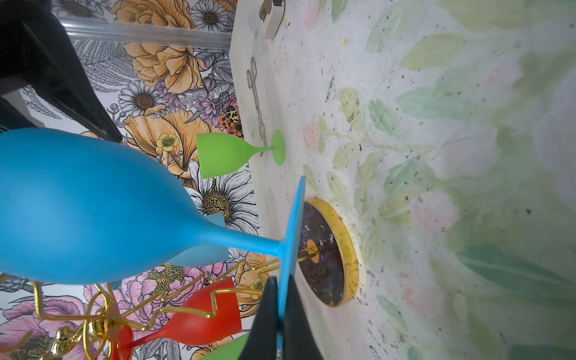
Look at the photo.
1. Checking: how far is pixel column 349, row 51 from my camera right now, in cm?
Around 22.6 cm
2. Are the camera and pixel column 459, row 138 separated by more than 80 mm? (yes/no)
Yes
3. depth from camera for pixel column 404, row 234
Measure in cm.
Around 19.6 cm
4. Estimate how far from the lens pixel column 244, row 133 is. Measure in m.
Around 0.702 m
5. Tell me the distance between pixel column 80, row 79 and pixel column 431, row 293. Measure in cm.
Around 32.1 cm
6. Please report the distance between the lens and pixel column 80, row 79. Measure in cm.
Around 14.2 cm
